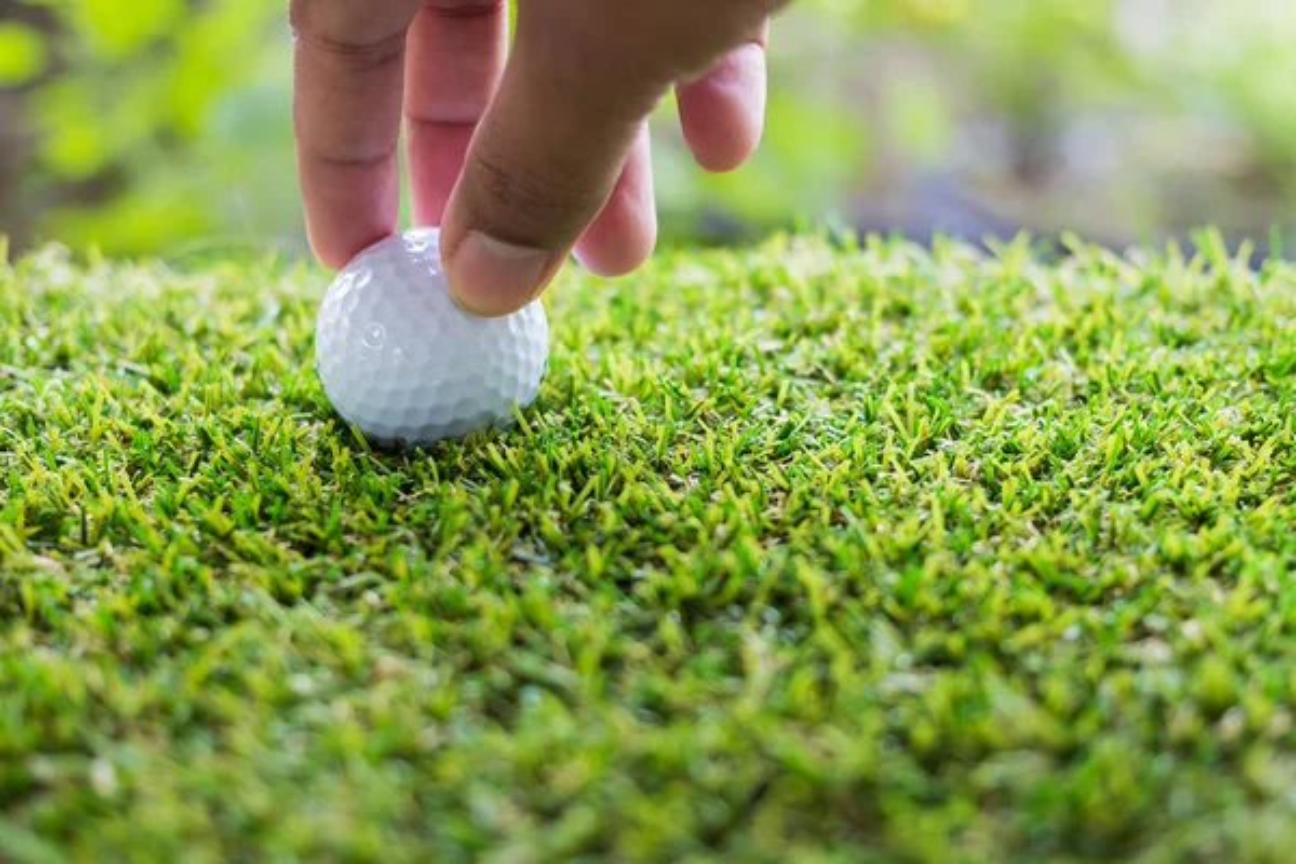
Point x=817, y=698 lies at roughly 25.0 cm from the camera.
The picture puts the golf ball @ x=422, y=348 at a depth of 31.8 cm.
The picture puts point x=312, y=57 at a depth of 32.9 cm.
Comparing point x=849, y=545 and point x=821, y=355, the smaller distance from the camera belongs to point x=849, y=545.
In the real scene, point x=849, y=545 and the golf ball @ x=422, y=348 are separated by 8.8 cm, point to point.
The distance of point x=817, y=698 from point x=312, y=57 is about 16.0 cm.
